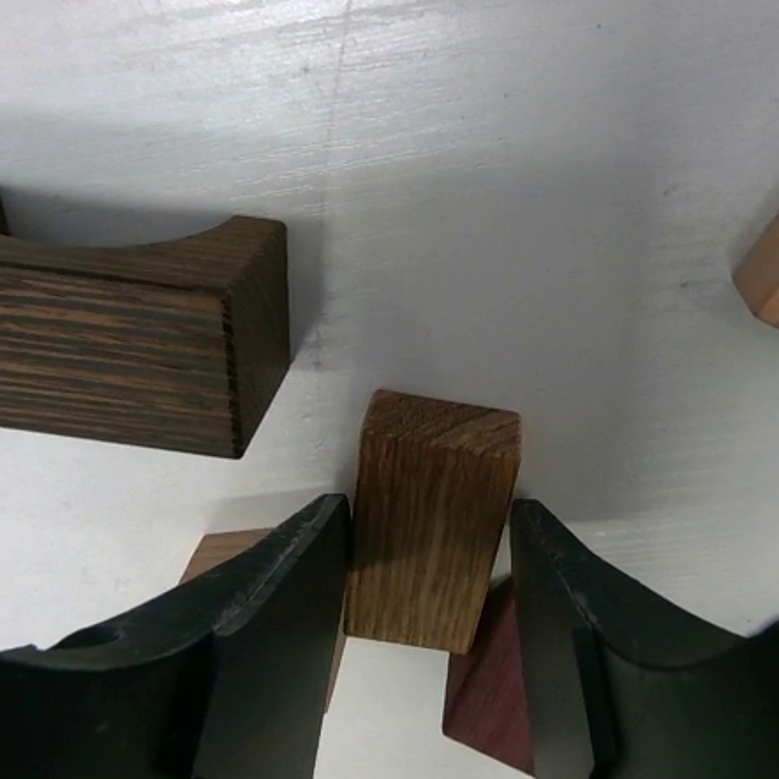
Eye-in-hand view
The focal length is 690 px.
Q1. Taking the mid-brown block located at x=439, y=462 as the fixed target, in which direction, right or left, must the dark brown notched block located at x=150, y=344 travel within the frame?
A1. Right.

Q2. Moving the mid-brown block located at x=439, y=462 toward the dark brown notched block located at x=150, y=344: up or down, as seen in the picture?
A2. Up.

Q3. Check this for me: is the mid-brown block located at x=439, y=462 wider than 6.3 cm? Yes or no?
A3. No.

